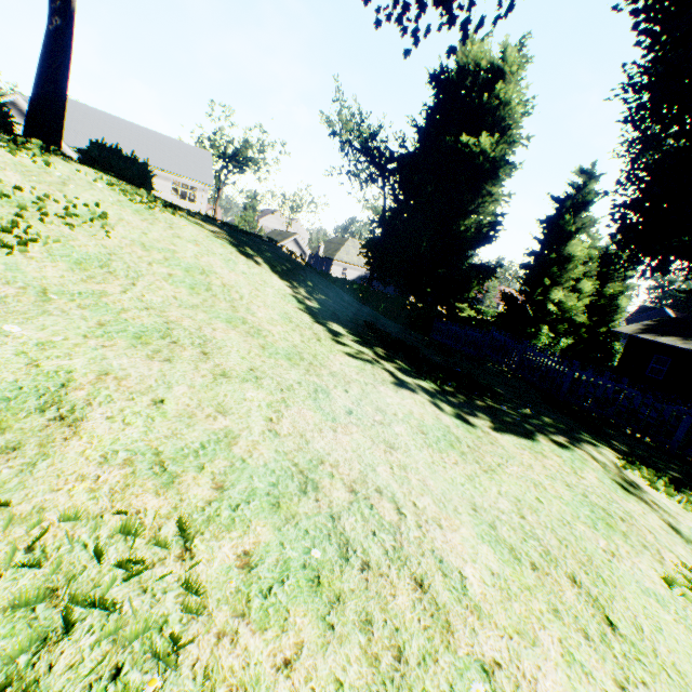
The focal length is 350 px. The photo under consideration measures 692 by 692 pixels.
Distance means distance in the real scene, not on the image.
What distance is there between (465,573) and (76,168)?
8.64m

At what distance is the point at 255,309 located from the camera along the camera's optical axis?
511 centimetres

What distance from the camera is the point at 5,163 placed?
16.1 feet

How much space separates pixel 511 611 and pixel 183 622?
5.26 feet

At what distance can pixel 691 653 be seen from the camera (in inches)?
80.4

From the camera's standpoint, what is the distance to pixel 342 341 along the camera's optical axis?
18.0 feet

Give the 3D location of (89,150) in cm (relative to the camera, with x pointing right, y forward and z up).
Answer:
(-869, 1170, 660)

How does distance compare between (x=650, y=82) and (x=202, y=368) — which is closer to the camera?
(x=202, y=368)

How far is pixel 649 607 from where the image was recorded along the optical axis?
2268mm

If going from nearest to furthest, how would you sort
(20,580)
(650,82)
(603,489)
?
(20,580) → (603,489) → (650,82)

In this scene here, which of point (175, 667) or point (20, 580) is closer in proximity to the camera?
point (175, 667)

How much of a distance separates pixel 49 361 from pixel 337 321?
488cm

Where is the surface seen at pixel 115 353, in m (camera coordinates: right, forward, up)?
(-1.75, 2.62, -0.05)

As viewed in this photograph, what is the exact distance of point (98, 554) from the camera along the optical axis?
1329mm

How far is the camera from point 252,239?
9.94 meters

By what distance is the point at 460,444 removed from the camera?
3.54 meters

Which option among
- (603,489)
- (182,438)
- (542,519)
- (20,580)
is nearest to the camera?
(20,580)

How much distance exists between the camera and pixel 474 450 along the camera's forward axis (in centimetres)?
358

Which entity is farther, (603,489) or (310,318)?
(310,318)

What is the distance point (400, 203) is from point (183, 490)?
112 feet

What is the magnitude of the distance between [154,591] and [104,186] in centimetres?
730

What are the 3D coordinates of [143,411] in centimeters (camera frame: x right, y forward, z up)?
(-127, 217, -41)

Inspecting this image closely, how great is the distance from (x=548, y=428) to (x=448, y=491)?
137 inches
